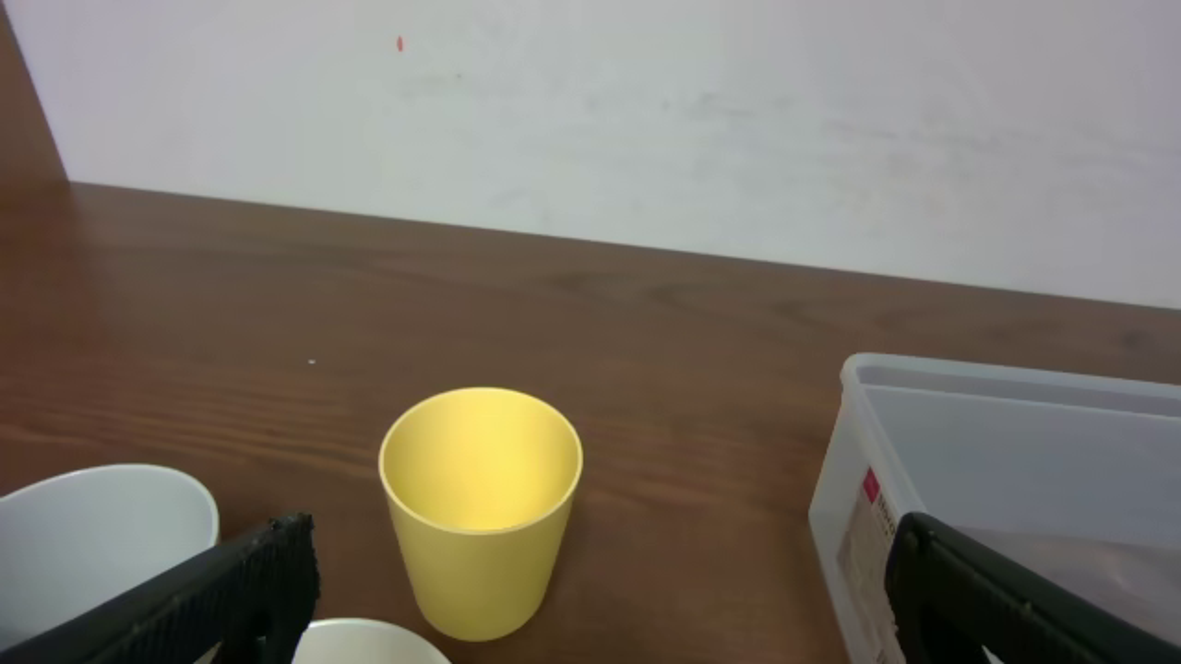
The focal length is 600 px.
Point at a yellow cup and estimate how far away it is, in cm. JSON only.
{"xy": [478, 508], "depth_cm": 27.8}
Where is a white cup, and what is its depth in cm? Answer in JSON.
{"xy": [93, 552], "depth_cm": 20.3}
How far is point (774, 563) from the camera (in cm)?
29.7
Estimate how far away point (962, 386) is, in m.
0.283
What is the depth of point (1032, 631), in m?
0.063
